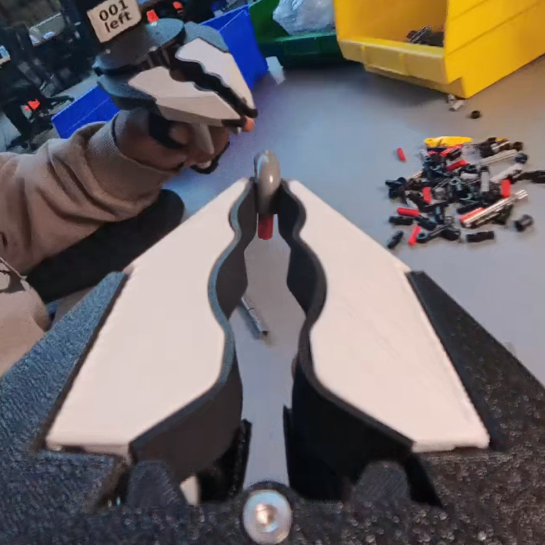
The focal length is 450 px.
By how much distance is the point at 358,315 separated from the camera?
0.086m

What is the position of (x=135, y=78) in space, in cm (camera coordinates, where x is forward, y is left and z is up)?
(30.2, 9.6, 13.9)

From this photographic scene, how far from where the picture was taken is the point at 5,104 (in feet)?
13.547

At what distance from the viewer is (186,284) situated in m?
0.092

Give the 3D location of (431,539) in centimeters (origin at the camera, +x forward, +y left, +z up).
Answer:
(5.3, -1.8, -2.9)

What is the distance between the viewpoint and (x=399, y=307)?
0.286 ft

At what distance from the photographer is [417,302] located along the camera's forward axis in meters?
0.088

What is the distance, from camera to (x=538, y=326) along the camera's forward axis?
218 millimetres

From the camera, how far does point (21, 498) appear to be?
6.0cm

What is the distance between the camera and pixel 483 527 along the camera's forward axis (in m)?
0.058

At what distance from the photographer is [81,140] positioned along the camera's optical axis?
41.7cm
